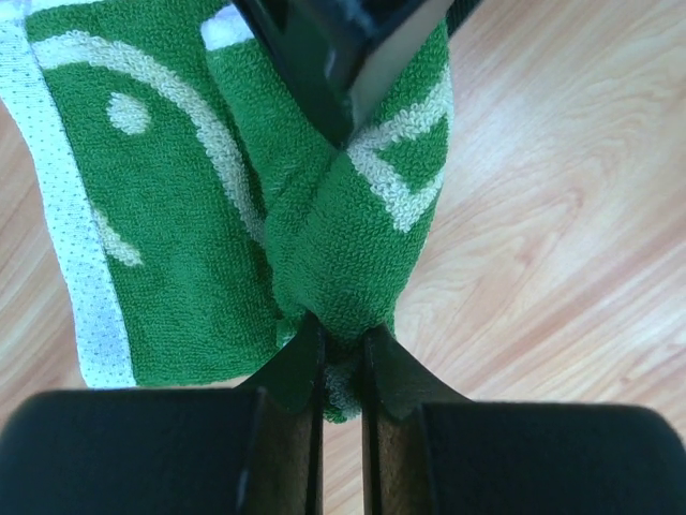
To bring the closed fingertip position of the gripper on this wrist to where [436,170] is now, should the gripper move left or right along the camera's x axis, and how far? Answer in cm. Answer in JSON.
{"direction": "right", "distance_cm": 2.1}

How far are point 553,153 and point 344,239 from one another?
9.3 centimetres

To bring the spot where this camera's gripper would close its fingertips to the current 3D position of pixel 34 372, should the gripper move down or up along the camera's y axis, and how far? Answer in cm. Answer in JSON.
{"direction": "down", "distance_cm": 2.5}

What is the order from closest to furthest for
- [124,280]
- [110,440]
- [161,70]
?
1. [110,440]
2. [161,70]
3. [124,280]

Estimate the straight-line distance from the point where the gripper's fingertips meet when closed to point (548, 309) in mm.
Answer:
86

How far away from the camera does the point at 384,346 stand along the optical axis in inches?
4.16

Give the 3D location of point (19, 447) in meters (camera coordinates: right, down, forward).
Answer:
(-0.025, 0.014, 0.031)

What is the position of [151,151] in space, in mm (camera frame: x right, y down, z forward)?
(-60, -33, 125)

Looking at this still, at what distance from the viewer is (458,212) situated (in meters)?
0.153

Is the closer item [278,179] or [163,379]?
[278,179]

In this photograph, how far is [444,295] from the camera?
6.56 inches

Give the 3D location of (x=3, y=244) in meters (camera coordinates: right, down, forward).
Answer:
(-0.124, -0.006, 0.147)

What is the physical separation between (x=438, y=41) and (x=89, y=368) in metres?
0.150

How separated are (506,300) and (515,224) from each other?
3.2cm

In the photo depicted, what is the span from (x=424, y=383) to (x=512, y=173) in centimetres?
9.7

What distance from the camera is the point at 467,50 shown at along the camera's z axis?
5.20 inches

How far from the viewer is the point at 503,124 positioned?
142 millimetres

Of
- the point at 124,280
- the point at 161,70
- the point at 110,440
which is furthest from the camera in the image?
the point at 124,280

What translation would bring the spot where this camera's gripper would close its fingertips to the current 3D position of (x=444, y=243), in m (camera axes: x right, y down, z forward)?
(0.037, -0.027, 0.009)

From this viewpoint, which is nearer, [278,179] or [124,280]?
[278,179]

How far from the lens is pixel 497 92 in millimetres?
138

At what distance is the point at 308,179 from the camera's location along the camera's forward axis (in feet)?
0.356

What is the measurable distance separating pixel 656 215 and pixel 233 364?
16.8cm

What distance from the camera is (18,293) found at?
15.5 centimetres

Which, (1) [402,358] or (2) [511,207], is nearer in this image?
(1) [402,358]

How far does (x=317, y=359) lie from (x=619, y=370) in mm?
160

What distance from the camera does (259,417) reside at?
4.0 cm
